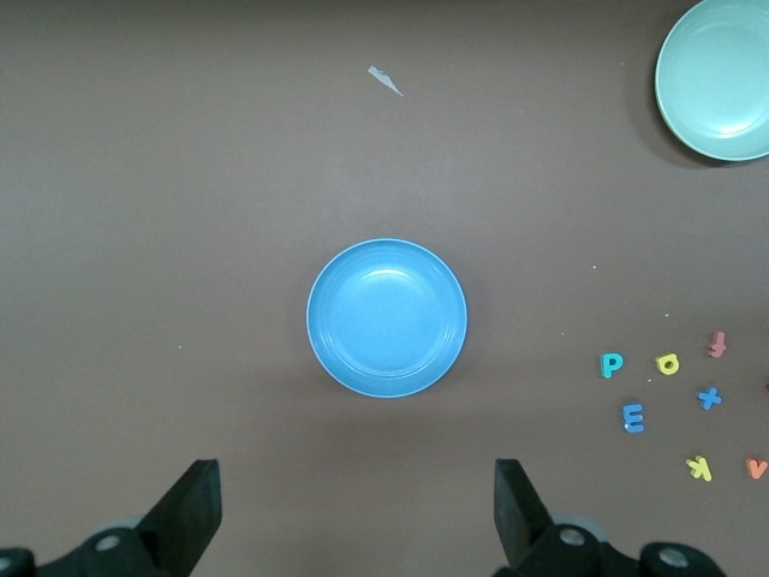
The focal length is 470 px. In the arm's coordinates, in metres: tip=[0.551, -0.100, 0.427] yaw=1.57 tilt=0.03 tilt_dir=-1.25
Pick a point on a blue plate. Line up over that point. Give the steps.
Blue plate: pixel (386, 305)
Going straight down, the gripper lands at: (389, 310)
Offset right in the image ≈ -0.003 m
Offset up in the image ≈ 0.005 m
Image right, in the arm's axes = (cos(yaw), sin(yaw)) = (cos(1.57), sin(1.57)) = (0.001, 1.000)
Image up, in the arm's axes = (-sin(yaw), cos(yaw)) = (-1.000, 0.001)
Move = offset right × image right + offset up × image up = -0.003 × (0.001, 1.000) + 0.005 × (-1.000, 0.001) = (-0.005, -0.003) m
New position = tip + move = (0.551, -0.100) + (-0.005, -0.003) = (0.546, -0.103) m
Length of the move = √((-0.005)² + (-0.003)²) = 0.006 m
Lined up already (within 0.02 m)? 0.006 < 0.02, so yes
